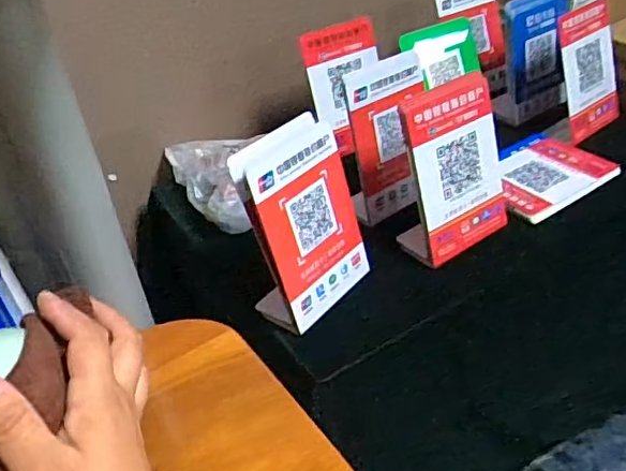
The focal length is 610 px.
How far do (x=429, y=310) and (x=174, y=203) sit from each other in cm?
67.6

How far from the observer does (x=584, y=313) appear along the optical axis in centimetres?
112.2

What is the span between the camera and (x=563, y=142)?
2.548 ft

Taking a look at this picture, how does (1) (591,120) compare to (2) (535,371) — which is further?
(2) (535,371)

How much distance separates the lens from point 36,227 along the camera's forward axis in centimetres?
54.5

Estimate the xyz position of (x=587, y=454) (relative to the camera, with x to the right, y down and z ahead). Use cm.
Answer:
(48.3, 38.4, 108.3)

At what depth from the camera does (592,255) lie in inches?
43.15

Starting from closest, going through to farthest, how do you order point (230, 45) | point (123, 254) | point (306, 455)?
point (306, 455), point (123, 254), point (230, 45)

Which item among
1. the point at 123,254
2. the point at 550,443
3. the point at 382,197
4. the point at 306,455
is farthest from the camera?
the point at 550,443

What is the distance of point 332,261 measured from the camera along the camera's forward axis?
1.892 ft

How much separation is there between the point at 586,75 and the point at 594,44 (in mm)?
43

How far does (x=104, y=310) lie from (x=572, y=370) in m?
1.00

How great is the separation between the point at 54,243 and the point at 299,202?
0.740 feet

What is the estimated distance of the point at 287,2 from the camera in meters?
0.78

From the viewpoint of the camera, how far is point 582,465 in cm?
106.9

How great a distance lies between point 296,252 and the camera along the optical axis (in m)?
0.54

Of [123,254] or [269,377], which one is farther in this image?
[123,254]

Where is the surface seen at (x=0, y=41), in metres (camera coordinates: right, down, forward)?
(-0.234, -0.145, 0.447)

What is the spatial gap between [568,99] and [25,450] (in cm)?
73.6

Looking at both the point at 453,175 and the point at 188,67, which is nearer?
the point at 453,175

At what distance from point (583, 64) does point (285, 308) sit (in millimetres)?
517

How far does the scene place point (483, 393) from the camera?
1.18 m

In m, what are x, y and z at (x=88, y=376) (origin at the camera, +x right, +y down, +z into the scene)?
(-0.112, 0.070, 0.303)
